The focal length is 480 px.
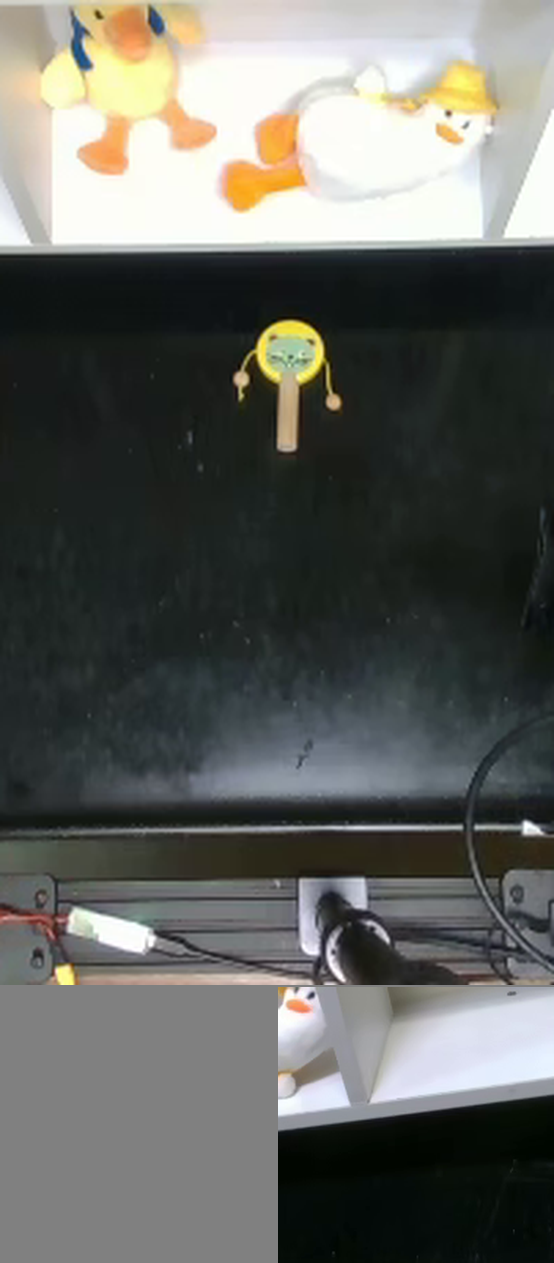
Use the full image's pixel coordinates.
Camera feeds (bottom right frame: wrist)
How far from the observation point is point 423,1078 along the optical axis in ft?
1.091

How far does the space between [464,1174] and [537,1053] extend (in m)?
0.108

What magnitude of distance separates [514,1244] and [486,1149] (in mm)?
100

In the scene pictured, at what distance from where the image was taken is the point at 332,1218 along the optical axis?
363mm

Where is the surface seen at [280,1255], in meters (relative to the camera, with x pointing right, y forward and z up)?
(-0.098, 0.340, -0.093)

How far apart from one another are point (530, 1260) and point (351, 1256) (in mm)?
114

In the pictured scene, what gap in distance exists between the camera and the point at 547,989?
1.413ft

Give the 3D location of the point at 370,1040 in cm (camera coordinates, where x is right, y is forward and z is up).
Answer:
(-3.5, 35.4, 6.3)

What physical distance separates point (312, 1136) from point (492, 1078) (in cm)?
21.5

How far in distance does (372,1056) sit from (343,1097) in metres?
0.039

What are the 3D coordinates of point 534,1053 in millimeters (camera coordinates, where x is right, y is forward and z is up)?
(79, 334, 49)

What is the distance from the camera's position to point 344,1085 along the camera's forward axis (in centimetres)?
31.8

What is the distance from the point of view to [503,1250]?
1.020ft

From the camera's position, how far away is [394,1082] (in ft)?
1.100

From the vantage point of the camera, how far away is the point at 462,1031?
1.269 ft

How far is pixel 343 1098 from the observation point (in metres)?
0.331

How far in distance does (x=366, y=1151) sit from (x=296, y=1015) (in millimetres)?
146

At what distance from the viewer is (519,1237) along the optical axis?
1.043 feet
